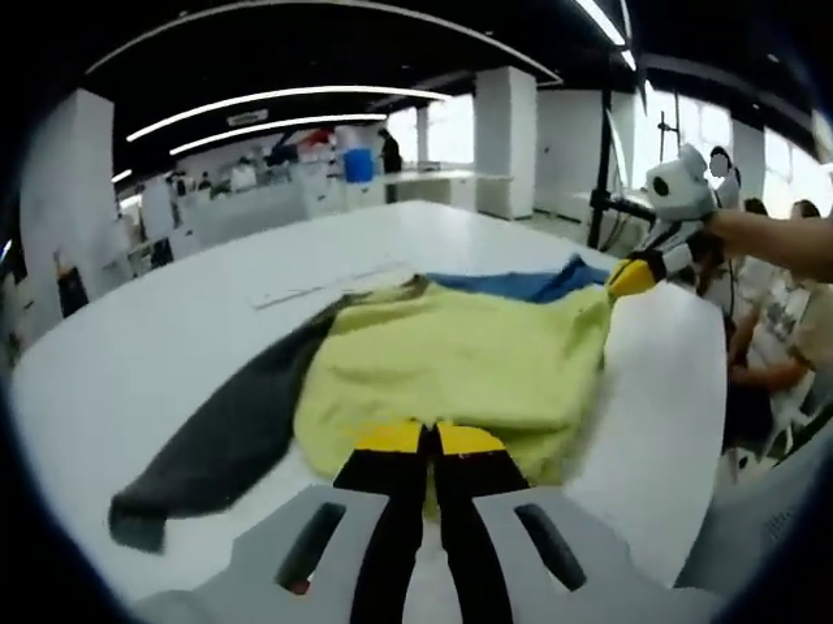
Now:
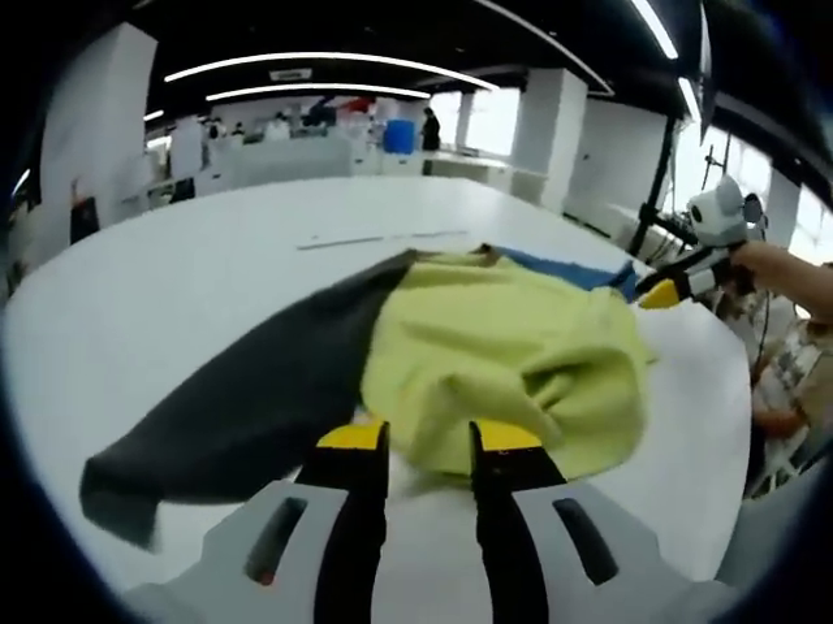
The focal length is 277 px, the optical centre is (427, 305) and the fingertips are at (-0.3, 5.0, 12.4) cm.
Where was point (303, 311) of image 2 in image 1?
[251, 371]
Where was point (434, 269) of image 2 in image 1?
[361, 311]
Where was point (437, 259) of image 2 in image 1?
[368, 299]
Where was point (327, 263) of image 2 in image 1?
[276, 319]
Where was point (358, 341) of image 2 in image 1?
[294, 389]
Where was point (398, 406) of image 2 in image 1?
[331, 445]
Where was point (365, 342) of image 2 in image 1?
[298, 392]
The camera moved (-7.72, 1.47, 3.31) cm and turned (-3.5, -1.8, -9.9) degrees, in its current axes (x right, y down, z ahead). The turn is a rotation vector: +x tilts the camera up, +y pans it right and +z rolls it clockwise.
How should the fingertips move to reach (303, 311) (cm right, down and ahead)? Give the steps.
In image 1: (251, 371)
Lens distortion: too large to triangulate
Estimated depth ≈ 22.5 cm
Right of the camera ≈ -10.8 cm
Down from the camera ≈ 0.5 cm
From the fingertips = (right, down, depth) - fingertips = (-10.8, 0.5, 22.5) - (-0.3, 5.0, 12.4) = (-10.5, -4.5, 10.1) cm
If I closed now, would that point be between the fingertips? no
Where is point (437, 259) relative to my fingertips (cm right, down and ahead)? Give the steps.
In image 1: (368, 299)
Lens distortion: small
Without the rotation = (368, 299) rotated by (3.5, 1.8, 9.9) degrees = (380, 273)
Parallax in x = 380 - 437 = -57 px
Pixels from centre = 380 - 427 = -47 px
Depth = (focal length * move right - pixels from centre * move ahead) / parallax = (277 * (-7.72) - (-47) * 3.31) / (-57) = (-2138.44 - (-155.57)) / (-57) = -1982.87 / (-57) = 34.8 cm
Right of the camera = (x - centre x) * depth / focal length = (437 - 427) * 34.8 / 277 = 1.3 cm
Down from the camera = (y - centre y) * depth / focal length = (259 - 305) * 34.8 / 277 = -5.8 cm
From the fingertips = (right, down, depth) - fingertips = (1.3, -5.8, 34.8) - (-0.3, 5.0, 12.4) = (1.6, -10.8, 22.4) cm
If I closed now, would that point be between the fingertips? no
